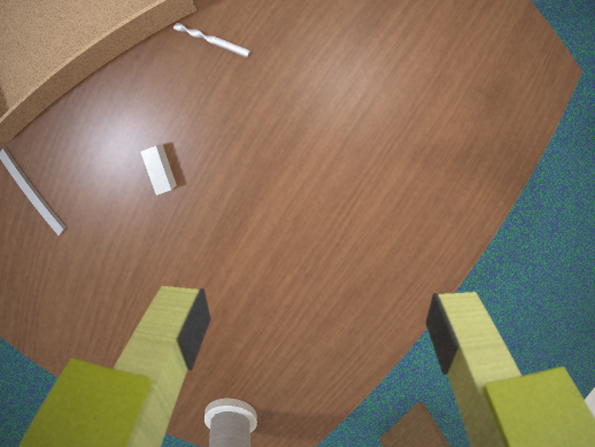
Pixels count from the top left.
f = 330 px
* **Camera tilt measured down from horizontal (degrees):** 71
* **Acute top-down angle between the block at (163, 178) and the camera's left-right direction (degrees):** 73
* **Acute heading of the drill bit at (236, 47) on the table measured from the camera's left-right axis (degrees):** 23
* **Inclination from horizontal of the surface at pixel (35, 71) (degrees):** 0
